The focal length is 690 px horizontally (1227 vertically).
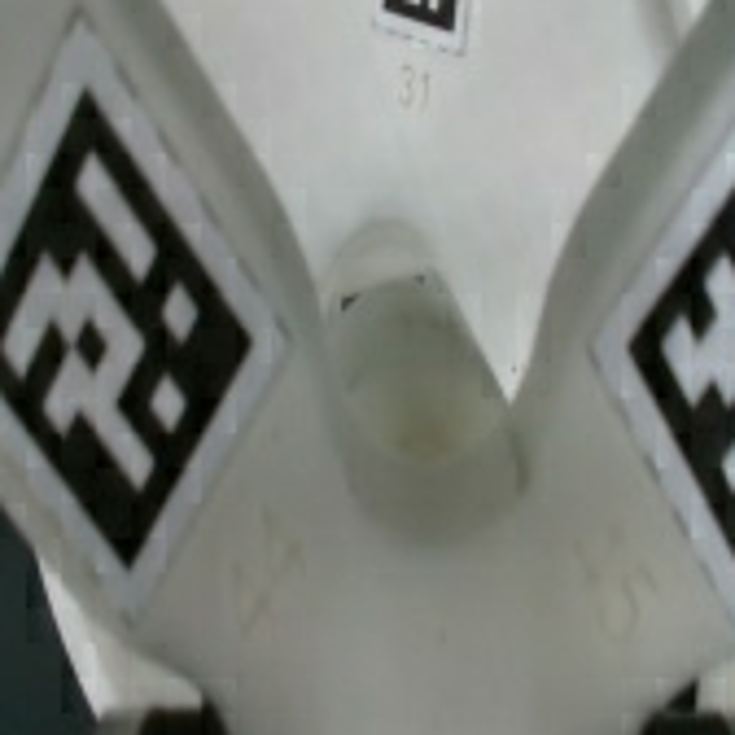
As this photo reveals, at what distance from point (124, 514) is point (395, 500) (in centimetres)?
2.7

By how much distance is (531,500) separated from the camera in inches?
2.63

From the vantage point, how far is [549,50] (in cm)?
19.4

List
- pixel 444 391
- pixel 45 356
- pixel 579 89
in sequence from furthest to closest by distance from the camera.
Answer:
pixel 579 89, pixel 444 391, pixel 45 356

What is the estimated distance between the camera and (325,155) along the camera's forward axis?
19.5 cm

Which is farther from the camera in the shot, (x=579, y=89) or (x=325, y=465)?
(x=579, y=89)

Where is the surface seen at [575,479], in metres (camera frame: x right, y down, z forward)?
(0.020, 0.006, 0.066)

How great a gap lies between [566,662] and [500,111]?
0.14 metres

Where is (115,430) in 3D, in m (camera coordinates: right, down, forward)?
(-0.023, 0.003, 0.064)

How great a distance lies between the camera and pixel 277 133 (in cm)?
19.4

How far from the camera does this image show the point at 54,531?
66mm

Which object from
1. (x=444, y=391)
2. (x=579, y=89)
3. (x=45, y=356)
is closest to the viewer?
(x=45, y=356)

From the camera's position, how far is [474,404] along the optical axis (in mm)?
107

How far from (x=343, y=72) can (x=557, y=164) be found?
0.06m

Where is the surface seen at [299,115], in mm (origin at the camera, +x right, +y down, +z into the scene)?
(-19, -39, 194)

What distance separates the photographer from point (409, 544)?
0.07 metres

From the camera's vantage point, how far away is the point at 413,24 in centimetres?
19.2

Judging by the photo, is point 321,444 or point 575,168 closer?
point 321,444

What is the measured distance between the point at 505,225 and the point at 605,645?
5.40 inches

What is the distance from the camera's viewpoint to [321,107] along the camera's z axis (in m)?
0.19
